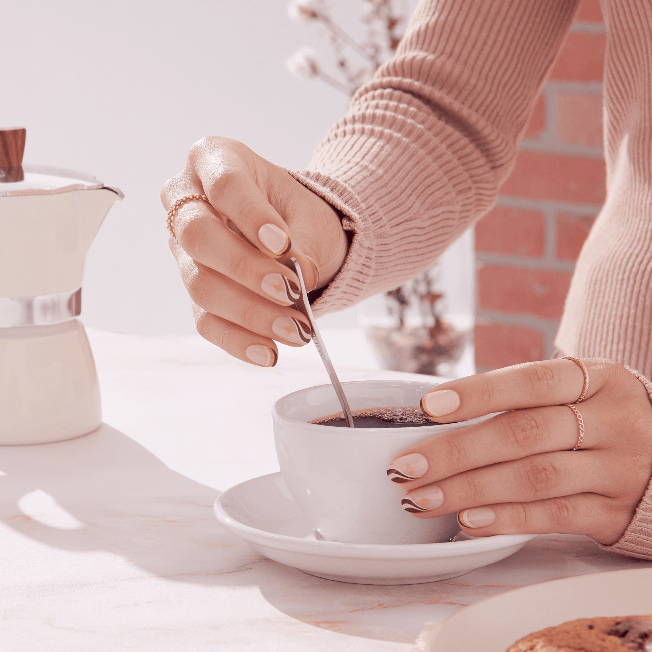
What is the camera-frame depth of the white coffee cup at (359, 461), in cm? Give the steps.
Edges: (272, 421), (477, 421)
Actual size parallel to the image plane: about 9.4 cm
Apparent size = 477 - 272 = 205 px
Focal length: about 1670 px
Distance = focal length * actual size / apparent size = 1670 * 9.4 / 205 = 76.6 cm
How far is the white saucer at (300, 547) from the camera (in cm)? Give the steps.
Edges: (217, 496), (493, 563)
Actual size parallel to the image plane: about 12.6 cm
Apparent size = sqrt((493 - 217)^2 + (563 - 496)^2) = 284 px
Distance = focal length * actual size / apparent size = 1670 * 12.6 / 284 = 74.1 cm
